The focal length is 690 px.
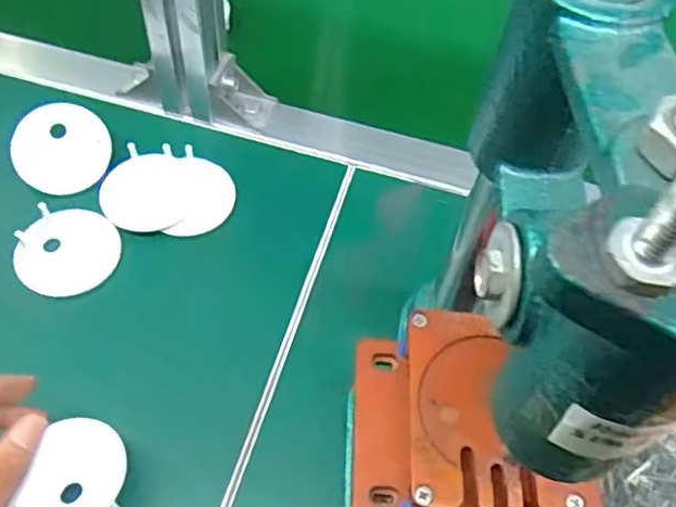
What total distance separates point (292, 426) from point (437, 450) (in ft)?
0.43

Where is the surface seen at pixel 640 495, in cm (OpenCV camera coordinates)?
(15.9, 12.7, 36.5)

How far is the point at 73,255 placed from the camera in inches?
17.55

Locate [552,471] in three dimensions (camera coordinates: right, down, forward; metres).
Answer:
(0.064, 0.065, 0.207)

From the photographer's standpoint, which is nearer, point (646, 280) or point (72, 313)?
point (646, 280)

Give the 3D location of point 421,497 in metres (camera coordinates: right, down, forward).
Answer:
(0.033, 0.097, 0.275)

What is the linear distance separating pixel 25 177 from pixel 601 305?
40.9 centimetres

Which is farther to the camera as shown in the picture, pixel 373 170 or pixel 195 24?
pixel 373 170

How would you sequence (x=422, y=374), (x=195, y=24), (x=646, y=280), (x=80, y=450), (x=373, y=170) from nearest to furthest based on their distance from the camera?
(x=646, y=280) → (x=422, y=374) → (x=80, y=450) → (x=195, y=24) → (x=373, y=170)

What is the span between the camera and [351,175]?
48.6cm

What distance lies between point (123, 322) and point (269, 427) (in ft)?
0.41

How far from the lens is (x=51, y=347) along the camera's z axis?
0.44 m

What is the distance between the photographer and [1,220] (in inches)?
17.79

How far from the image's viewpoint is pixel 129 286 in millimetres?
446

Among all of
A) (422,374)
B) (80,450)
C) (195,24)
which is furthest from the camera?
(195,24)

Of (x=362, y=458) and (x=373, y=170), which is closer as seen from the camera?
(x=362, y=458)

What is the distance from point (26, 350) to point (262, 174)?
0.19 m

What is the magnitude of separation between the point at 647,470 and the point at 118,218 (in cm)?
34.1

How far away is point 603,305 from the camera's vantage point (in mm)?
140

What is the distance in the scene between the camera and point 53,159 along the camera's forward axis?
46.0cm

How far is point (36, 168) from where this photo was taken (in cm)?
45.6

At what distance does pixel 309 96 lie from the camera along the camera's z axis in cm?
104.3
